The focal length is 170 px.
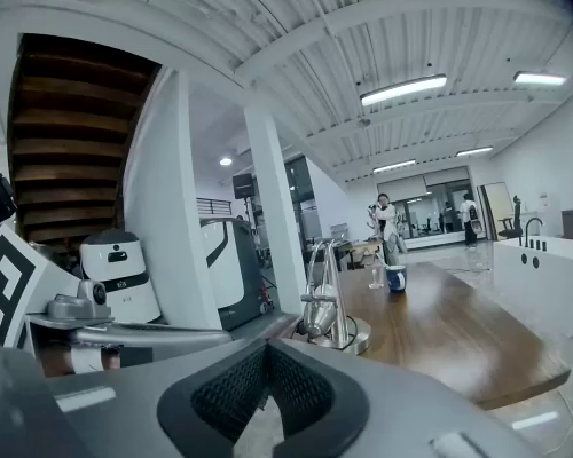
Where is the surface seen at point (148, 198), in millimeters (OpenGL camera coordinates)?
(-1225, 308, -1278)

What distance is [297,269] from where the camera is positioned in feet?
5.197

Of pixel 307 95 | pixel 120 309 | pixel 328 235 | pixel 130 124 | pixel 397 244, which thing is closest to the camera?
pixel 120 309

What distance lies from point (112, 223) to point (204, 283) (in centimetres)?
183.5

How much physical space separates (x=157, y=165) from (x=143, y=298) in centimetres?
111.3

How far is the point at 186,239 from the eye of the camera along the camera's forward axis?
37.97 inches

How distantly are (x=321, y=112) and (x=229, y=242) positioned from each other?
2.407 m

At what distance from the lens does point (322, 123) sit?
2745mm

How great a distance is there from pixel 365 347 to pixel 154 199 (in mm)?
1643

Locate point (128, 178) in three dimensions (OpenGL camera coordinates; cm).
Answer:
(-194.9, 71.2, -165.8)

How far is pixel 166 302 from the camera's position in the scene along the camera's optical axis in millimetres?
1198

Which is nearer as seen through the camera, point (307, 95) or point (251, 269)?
point (251, 269)

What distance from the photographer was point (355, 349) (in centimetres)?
30.3

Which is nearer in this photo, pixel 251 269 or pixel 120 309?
pixel 120 309

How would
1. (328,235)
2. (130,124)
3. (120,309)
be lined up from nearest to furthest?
1. (120,309)
2. (130,124)
3. (328,235)

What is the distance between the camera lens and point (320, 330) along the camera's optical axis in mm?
244

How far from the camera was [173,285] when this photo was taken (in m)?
1.094

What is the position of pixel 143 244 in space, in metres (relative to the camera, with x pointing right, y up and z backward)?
(-1.428, -0.121, -1.401)

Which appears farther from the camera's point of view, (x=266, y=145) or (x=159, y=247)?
(x=266, y=145)

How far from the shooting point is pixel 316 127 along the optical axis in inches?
111.97

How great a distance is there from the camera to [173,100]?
1053 mm

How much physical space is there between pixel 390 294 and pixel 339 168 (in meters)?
4.670

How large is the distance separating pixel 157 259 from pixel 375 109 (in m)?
3.583
